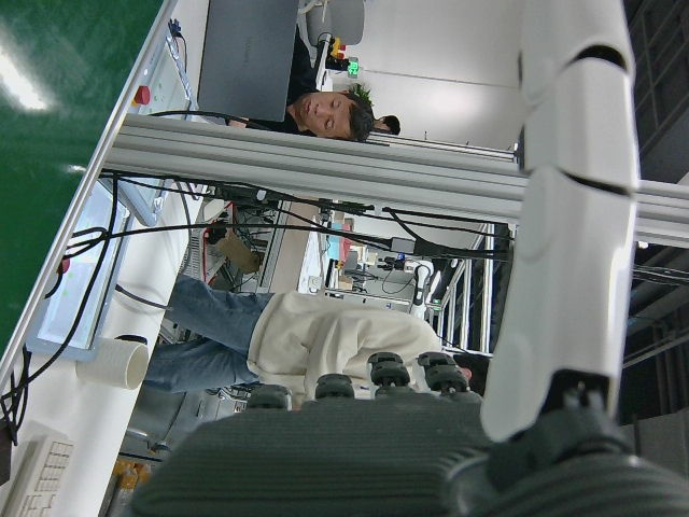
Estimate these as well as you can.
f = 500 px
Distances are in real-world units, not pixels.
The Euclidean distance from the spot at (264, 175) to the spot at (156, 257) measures 683 mm.
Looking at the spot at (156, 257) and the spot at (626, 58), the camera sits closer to the spot at (626, 58).
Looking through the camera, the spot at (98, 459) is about 1000 mm away.
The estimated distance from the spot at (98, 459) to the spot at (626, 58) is 1147 mm.
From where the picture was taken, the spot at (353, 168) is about 530 mm away.
